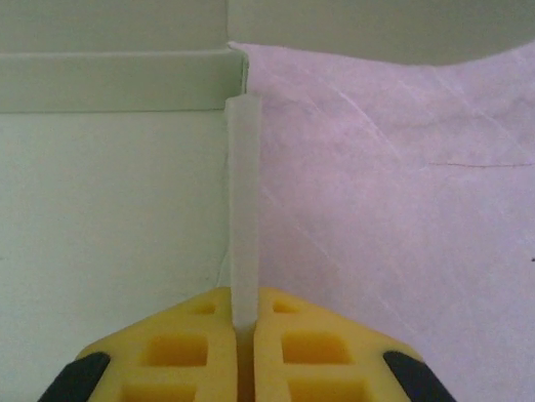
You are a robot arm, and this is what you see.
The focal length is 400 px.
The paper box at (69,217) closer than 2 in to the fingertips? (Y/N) N
